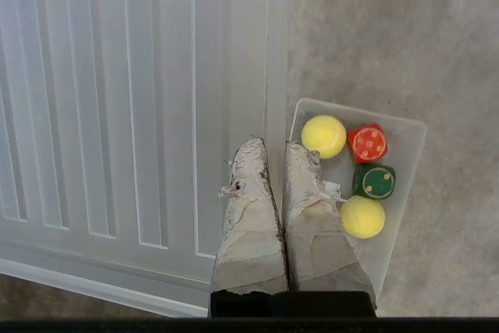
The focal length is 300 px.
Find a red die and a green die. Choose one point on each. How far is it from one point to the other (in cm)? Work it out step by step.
Red die: at (367, 140), depth ≈ 43.3 cm
Green die: at (373, 181), depth ≈ 43.5 cm
Offset across the image ≈ 6.2 cm
Depth offset = 43.5 − 43.3 = 0.2 cm
Distance = √(offset across the image² + depth offset²) = √(6.2² + 0.2²) = 6.2 cm
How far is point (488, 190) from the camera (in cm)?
47.2
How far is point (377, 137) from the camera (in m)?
0.43
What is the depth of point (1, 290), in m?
0.60
